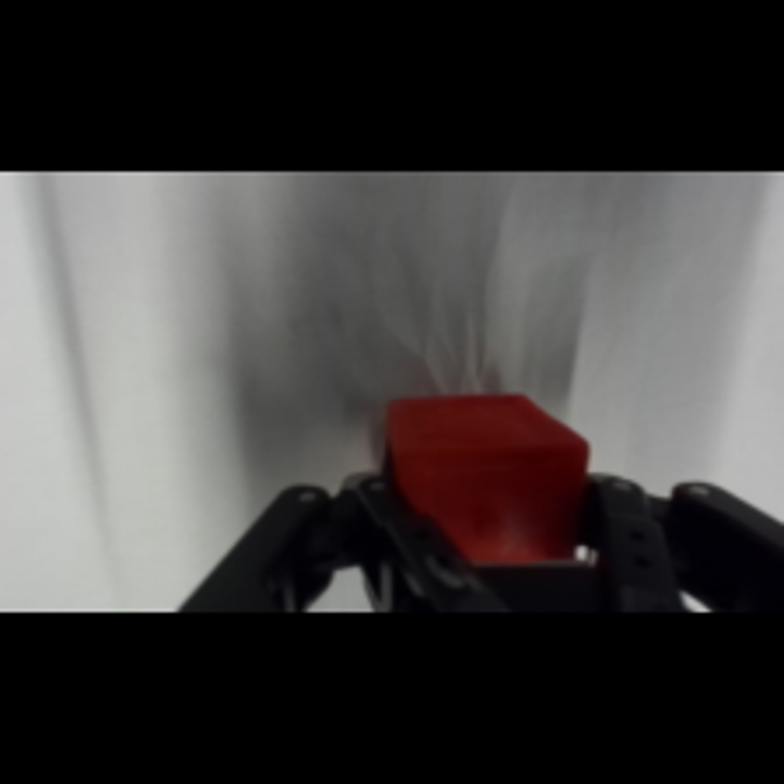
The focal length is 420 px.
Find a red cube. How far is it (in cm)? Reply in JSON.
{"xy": [481, 470], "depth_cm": 11.5}
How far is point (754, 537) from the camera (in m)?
0.099
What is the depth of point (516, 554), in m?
0.122
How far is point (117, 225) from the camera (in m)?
0.158
